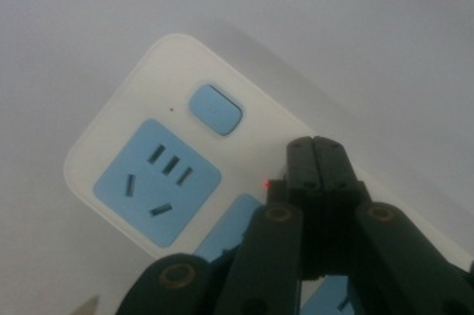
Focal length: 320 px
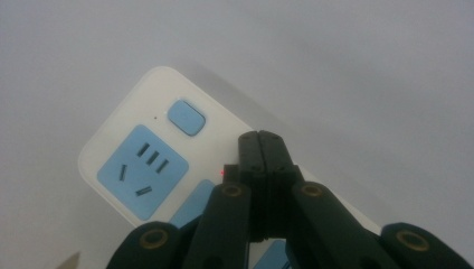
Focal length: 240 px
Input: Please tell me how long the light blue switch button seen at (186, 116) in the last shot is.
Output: Maybe 1.8 cm.
